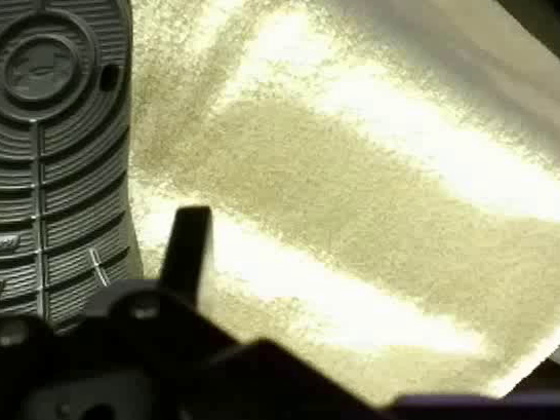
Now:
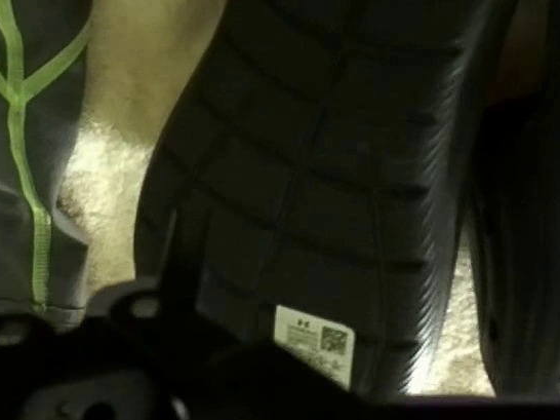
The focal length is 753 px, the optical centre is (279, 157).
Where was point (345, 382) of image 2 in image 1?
out of view
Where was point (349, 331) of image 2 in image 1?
out of view
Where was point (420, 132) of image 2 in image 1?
out of view
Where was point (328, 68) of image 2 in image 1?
out of view
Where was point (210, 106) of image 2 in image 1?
out of view
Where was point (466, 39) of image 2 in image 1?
out of view
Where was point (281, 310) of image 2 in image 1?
out of view
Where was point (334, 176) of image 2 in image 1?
out of view
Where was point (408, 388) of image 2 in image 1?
out of view
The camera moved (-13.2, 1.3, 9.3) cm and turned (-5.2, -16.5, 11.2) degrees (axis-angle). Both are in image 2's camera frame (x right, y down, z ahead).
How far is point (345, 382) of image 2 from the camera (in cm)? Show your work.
Match in image 1: out of view, so can't triangulate
Depth by eye ≈ 24.3 cm
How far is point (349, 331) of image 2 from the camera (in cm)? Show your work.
Match in image 1: out of view, so can't triangulate
Depth by eye ≈ 23.8 cm
